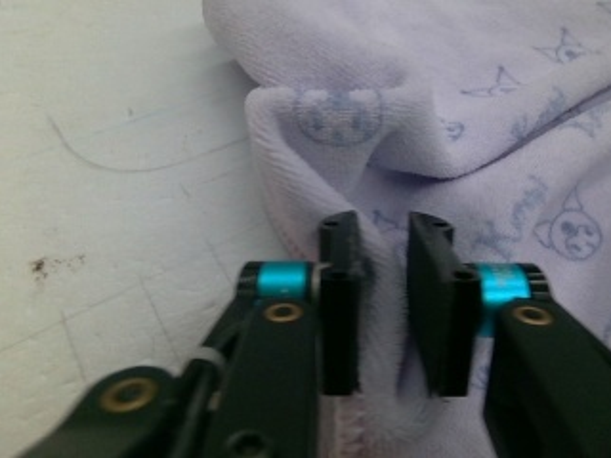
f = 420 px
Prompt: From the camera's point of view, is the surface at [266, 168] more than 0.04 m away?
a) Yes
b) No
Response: a

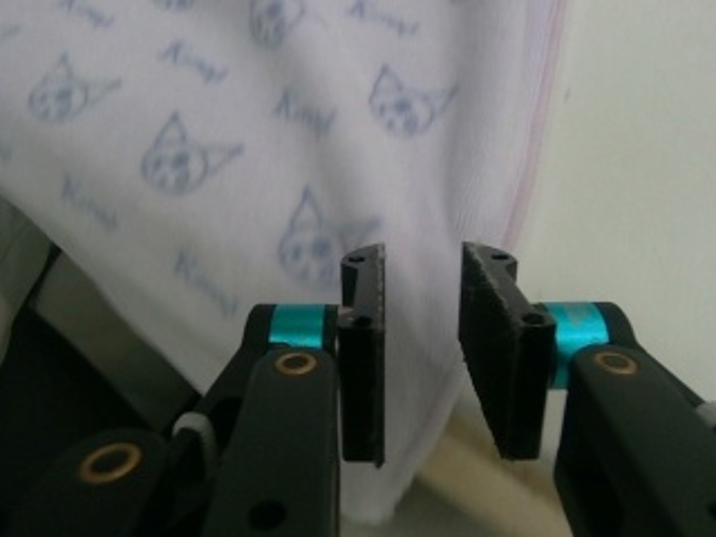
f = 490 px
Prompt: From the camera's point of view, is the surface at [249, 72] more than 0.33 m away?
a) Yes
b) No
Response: b

